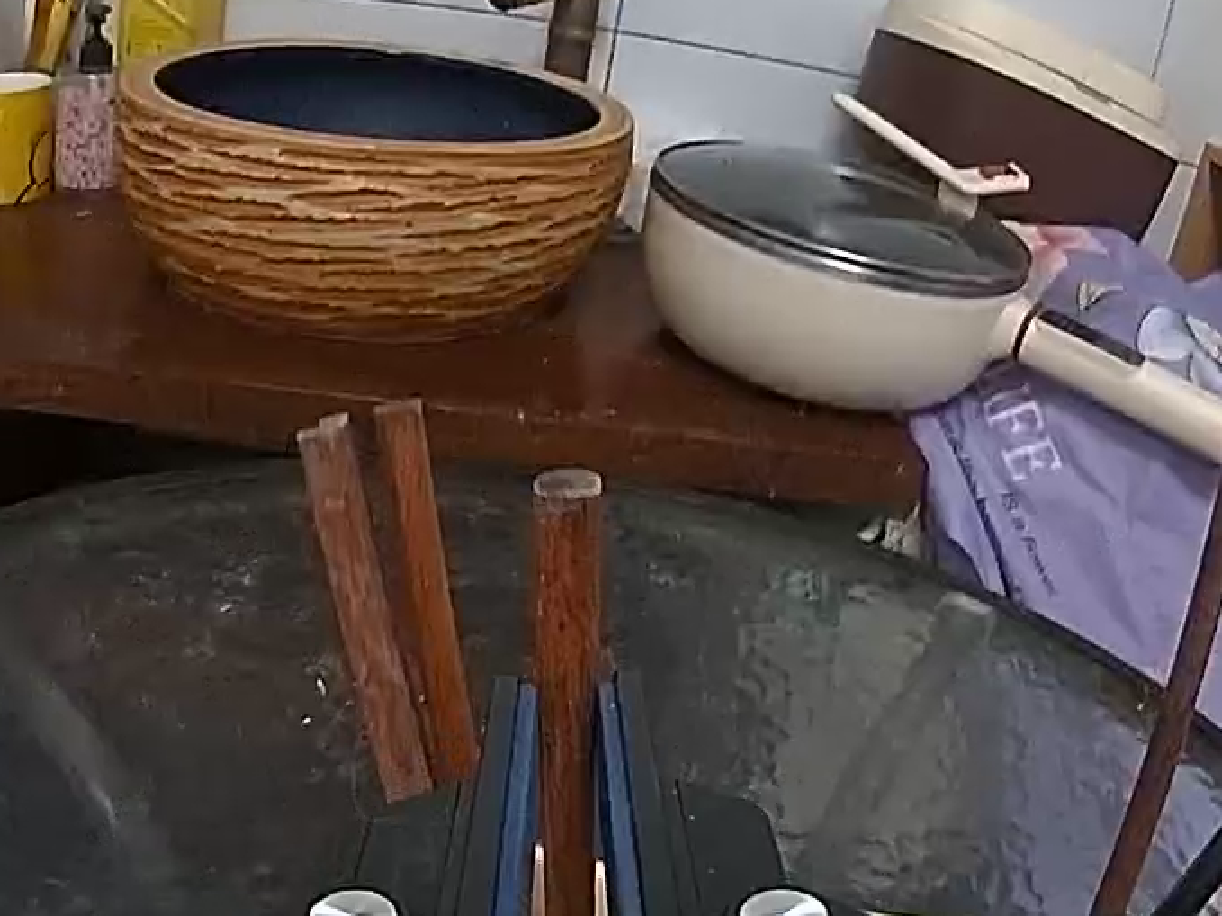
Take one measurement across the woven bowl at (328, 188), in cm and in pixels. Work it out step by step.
Real size: about 33.2 cm
Edges: (121, 162), (607, 222)
Size in pixels = sqrt((607 - 121)^2 + (222 - 162)^2) = 490 px
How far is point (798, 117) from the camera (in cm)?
106.9
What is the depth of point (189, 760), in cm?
38.5
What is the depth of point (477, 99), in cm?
92.7
